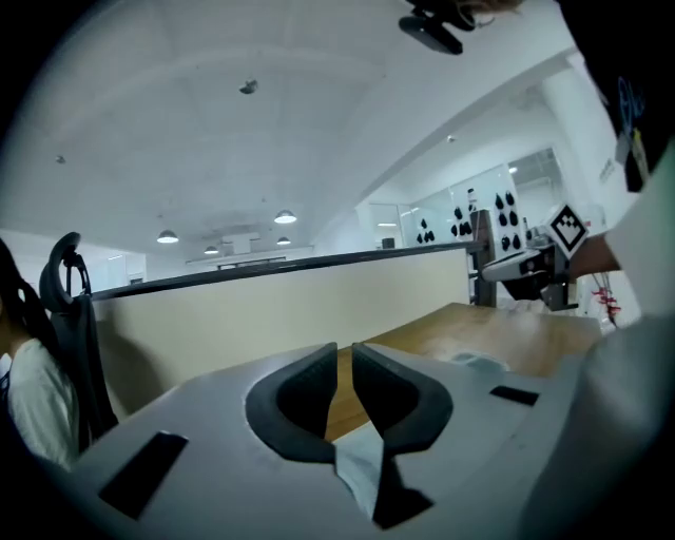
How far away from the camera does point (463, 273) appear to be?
2.342 ft

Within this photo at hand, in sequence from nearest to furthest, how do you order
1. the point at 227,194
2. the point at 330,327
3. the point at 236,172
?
the point at 330,327
the point at 236,172
the point at 227,194

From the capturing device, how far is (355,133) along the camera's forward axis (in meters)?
2.219

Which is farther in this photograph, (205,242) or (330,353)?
(205,242)

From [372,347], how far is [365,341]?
16.58 inches

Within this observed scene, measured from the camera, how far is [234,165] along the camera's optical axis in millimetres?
2444

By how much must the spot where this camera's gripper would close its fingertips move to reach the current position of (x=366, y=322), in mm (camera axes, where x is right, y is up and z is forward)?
(75, -121, 380)

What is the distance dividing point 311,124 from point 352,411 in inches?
126.55

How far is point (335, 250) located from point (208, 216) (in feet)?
12.288

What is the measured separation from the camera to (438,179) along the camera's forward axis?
2.799 metres

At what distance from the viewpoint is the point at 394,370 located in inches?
2.91

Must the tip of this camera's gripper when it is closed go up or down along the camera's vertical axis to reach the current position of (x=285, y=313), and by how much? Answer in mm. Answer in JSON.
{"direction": "down", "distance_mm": 70}

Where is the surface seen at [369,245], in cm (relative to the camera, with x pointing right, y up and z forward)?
(60.5, 47.2, 325.5)

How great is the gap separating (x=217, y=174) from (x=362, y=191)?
295.3cm

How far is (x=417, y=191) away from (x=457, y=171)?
3.572 feet

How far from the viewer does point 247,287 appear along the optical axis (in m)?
0.373

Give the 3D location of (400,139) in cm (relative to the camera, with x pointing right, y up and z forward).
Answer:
(71.1, 153.2, 152.9)

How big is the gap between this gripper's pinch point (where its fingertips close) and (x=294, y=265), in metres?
0.353

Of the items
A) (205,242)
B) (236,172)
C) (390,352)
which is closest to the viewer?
(390,352)

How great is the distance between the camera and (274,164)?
9.126ft

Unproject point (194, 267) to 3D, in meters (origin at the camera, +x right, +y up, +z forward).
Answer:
(-5.006, 0.015, 4.328)

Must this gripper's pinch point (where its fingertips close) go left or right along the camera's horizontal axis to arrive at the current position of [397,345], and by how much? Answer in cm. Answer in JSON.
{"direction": "right", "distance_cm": 15.6}

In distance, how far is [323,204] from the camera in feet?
13.389

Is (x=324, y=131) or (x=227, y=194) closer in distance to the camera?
(x=324, y=131)

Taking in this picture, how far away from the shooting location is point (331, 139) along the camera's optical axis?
243.6 centimetres

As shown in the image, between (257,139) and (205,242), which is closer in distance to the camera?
(257,139)

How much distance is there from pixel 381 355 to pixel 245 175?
3.982 meters
